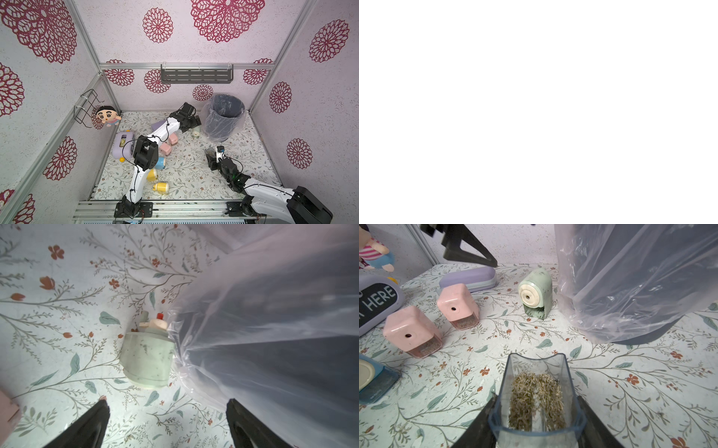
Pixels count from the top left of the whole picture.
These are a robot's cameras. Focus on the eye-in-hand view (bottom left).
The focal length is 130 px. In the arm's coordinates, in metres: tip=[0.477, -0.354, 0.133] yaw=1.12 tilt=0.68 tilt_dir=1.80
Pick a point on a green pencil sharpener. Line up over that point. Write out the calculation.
Green pencil sharpener: pixel (147, 358)
Going straight down, the gripper lands at: (145, 380)
Error right in the picture ~ 0.005 m
Error up in the picture ~ 0.022 m
Picture right, in the arm's axes = (cos(yaw), sin(yaw)) = (cos(1.12), sin(1.12)) = (0.436, 0.900)
Picture up, in the arm's axes = (-sin(yaw), cos(yaw)) = (-0.900, 0.436)
Move = error right * picture right + error up * picture up = 0.005 * (0.436, 0.900) + 0.022 * (-0.900, 0.436) = (-0.018, 0.014) m
Goal = tip + move = (0.477, -0.354) + (-0.018, 0.014) = (0.459, -0.340) m
Distance to move = sqrt((-0.018)**2 + 0.014**2) = 0.023 m
Lined up already (within 0.02 m)? 0.023 >= 0.02, so no
